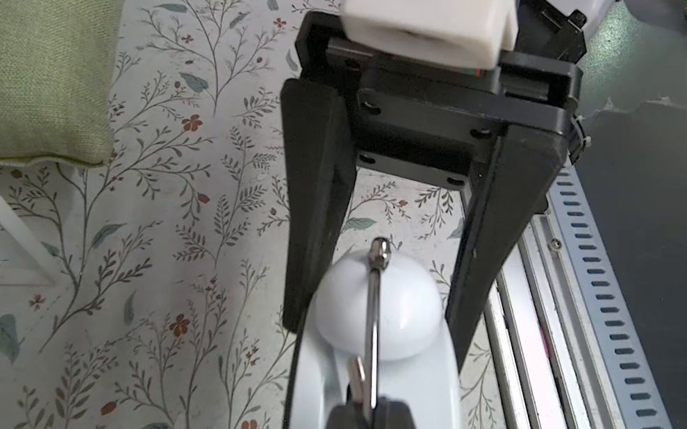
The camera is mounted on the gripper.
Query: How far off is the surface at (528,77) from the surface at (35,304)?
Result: About 36.5 cm
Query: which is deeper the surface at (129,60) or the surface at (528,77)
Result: The surface at (129,60)
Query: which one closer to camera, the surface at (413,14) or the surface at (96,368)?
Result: The surface at (413,14)
